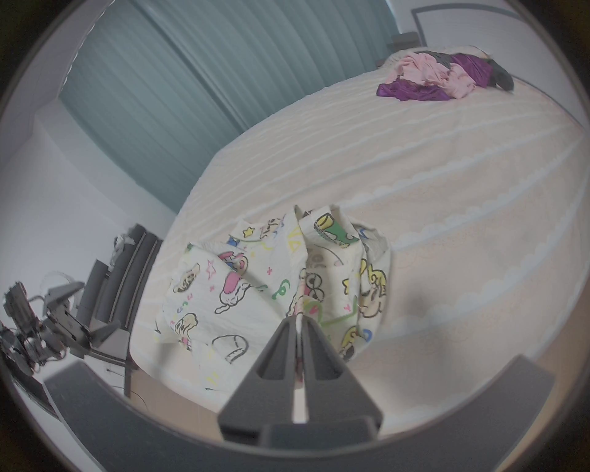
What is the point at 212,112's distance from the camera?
45.61 inches

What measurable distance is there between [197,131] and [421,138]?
183.6 centimetres

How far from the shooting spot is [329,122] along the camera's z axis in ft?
1.31

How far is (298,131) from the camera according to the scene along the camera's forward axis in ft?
1.53

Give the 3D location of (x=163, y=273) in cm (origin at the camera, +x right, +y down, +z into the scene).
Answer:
(-41.1, 11.4, 40.7)

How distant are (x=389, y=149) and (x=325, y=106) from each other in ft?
1.60

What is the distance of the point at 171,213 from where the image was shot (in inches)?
75.53

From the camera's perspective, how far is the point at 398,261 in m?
0.13

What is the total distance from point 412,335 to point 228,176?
63.9cm

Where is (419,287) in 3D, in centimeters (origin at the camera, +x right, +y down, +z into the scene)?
(10.8, 4.4, 11.2)

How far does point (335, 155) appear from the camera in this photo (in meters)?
0.28

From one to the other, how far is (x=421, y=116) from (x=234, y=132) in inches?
63.70

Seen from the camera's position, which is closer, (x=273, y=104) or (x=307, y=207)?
(x=307, y=207)

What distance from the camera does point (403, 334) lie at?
9.9 centimetres

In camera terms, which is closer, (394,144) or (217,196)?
(394,144)

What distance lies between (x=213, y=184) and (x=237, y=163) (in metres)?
0.14

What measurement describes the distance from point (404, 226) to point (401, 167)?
0.338 feet

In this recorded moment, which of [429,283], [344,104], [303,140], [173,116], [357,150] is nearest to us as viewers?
[429,283]

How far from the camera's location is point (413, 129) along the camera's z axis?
0.713 feet

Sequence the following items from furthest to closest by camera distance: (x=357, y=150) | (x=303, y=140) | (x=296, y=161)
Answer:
(x=303, y=140) → (x=296, y=161) → (x=357, y=150)

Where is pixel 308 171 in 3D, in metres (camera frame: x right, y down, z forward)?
(0.028, -0.125, 0.292)

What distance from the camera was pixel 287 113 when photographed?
76.2cm
